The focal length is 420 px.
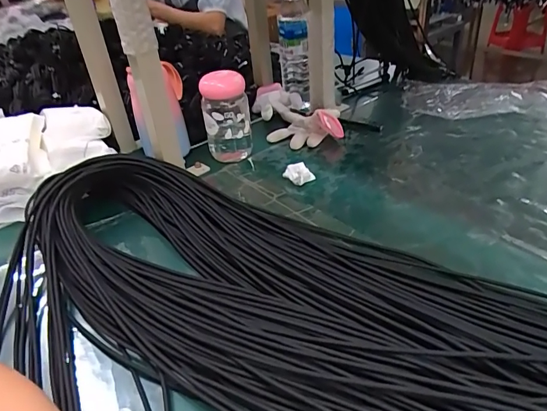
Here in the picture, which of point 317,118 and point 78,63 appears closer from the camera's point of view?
point 317,118

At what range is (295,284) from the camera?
400 mm

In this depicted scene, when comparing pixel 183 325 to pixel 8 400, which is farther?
pixel 183 325

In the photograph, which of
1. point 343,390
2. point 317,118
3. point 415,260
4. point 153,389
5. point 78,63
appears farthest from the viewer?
point 78,63

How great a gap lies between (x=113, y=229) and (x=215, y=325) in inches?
9.99

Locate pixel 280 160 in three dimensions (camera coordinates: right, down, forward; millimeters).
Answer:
(11, -72, 668)

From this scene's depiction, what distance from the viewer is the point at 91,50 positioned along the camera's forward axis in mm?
611

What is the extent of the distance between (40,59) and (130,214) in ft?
1.772

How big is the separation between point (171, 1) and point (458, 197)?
1.120m

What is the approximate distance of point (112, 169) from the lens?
0.568 metres

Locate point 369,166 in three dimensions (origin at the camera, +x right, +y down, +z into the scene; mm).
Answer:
(146, -60, 641)

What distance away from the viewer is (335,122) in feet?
2.330

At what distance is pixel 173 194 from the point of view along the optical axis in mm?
539

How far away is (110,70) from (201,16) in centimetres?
82.6

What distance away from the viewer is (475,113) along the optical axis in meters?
0.751

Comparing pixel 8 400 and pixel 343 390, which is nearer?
pixel 8 400

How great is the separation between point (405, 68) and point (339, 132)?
1.605 ft

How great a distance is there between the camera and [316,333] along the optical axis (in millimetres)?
348

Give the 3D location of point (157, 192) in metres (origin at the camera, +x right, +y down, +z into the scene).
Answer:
(-0.154, -0.018, 0.555)

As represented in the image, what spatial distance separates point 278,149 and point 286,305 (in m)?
0.383

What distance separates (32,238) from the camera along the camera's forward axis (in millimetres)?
520

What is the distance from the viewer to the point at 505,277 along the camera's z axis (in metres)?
0.426

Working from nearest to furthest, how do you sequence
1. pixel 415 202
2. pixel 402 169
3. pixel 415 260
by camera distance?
pixel 415 260 < pixel 415 202 < pixel 402 169
